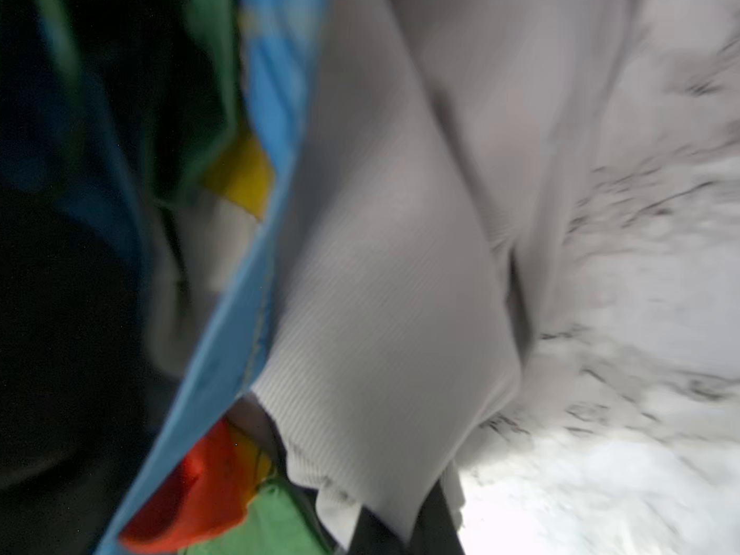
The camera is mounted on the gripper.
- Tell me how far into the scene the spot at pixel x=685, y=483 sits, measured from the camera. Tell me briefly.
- Maybe 0.106 metres.
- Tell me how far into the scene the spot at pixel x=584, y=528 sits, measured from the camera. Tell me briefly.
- Maybe 0.118 metres.
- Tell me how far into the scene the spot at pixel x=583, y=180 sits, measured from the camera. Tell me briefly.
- Maybe 0.119 metres.
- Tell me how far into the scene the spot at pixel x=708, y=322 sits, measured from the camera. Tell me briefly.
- Maybe 0.104 metres.
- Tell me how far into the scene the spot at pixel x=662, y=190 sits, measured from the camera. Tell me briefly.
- Maybe 0.111 metres.
